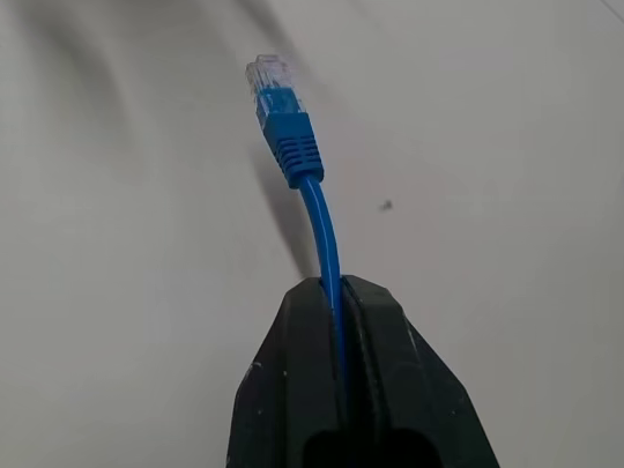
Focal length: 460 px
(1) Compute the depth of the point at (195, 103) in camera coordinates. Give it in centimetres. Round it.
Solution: The point at (195, 103) sits 17 centimetres from the camera.
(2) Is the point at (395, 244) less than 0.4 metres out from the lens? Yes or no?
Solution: Yes
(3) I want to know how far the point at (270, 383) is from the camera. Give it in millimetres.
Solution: Looking through the camera, the point at (270, 383) is about 66 millimetres away.
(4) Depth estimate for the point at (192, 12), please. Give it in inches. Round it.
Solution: The camera sees the point at (192, 12) at a depth of 8 inches.
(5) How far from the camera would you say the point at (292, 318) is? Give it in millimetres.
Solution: In camera coordinates, the point at (292, 318) has a depth of 76 millimetres.
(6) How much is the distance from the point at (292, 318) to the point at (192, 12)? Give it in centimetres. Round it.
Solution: Going straight from the point at (292, 318) to the point at (192, 12) covers 17 centimetres.
